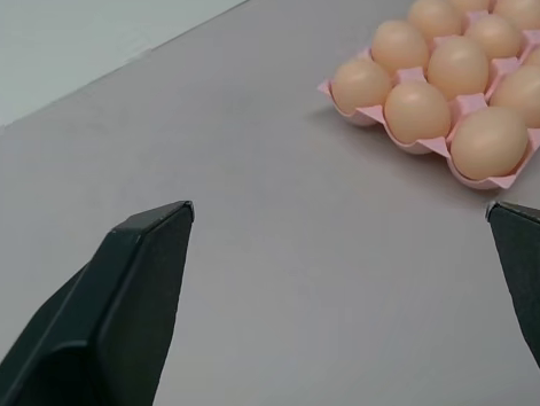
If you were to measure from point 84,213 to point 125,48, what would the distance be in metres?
0.182

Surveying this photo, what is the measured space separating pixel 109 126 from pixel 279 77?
13.0cm

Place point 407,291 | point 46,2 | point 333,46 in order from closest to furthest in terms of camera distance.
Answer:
point 407,291, point 333,46, point 46,2

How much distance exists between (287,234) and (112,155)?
13.7cm

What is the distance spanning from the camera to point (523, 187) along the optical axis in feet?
0.872

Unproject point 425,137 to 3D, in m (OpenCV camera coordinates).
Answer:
(0.091, -0.039, 0.259)

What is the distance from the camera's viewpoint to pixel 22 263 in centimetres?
26.2

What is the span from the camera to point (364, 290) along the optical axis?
229 millimetres

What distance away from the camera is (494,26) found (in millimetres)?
291

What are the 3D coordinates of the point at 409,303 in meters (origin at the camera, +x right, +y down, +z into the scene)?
(0.070, 0.050, 0.222)

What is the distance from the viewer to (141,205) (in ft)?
0.913

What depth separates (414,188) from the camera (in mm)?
272

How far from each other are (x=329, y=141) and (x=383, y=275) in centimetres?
10.6

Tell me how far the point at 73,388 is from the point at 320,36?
0.368 metres

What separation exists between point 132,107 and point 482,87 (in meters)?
0.246

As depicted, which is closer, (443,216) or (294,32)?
(443,216)

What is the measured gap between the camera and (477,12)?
0.328 metres

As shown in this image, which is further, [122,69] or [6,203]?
[122,69]

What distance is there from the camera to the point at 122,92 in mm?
355

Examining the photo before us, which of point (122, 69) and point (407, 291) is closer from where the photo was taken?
point (407, 291)

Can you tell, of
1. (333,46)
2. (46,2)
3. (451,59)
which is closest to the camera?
(451,59)

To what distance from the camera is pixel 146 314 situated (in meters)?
0.075

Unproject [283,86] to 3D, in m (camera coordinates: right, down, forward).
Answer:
(0.011, -0.088, 0.341)
